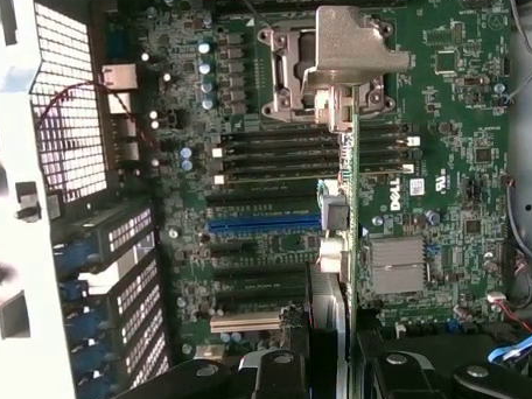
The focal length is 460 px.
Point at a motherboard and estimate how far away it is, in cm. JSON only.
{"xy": [253, 193], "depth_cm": 36.4}
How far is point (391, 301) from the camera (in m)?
0.385
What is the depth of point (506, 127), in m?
0.364
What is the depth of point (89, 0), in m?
0.305
